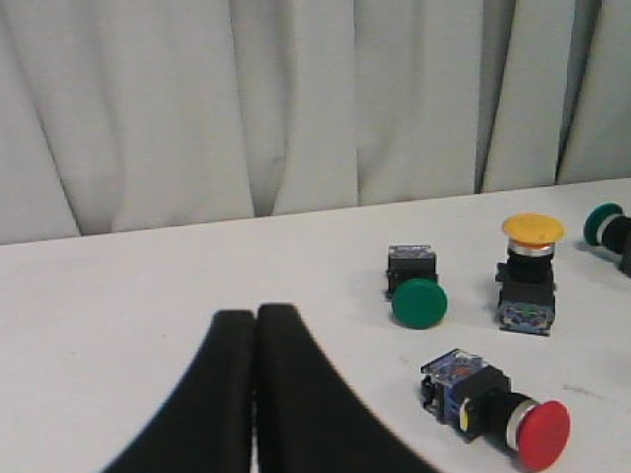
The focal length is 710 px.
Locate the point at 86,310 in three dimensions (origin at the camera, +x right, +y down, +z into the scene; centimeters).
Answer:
(-18.6, 6.0, 57.9)

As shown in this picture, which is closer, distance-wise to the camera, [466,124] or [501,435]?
[501,435]

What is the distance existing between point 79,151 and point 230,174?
14.1cm

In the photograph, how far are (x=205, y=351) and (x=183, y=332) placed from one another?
1.476ft

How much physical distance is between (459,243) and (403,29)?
19.9 centimetres

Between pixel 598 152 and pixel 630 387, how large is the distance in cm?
32.6

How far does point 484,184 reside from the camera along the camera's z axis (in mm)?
747

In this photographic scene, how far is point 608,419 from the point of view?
457 millimetres

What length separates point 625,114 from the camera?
2.375ft

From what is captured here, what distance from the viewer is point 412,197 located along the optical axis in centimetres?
73.5

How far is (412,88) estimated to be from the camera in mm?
675

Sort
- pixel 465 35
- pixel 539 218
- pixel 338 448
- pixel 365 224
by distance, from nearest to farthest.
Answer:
pixel 338 448 < pixel 539 218 < pixel 465 35 < pixel 365 224

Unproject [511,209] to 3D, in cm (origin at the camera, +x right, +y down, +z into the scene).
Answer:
(19.1, -2.7, 71.4)

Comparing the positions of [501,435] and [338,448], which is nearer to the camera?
[338,448]

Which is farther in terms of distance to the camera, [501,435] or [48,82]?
[48,82]

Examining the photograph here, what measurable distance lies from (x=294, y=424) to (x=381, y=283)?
1.702 feet

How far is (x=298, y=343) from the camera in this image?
0.110 metres

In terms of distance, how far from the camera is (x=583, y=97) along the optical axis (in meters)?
0.711

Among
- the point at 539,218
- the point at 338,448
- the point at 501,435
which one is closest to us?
the point at 338,448

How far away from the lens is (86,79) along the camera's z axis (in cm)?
61.9

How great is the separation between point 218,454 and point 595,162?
0.740 metres

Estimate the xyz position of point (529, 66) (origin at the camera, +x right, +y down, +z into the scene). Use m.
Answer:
(0.198, -0.159, 0.675)

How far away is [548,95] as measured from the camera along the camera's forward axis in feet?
2.277
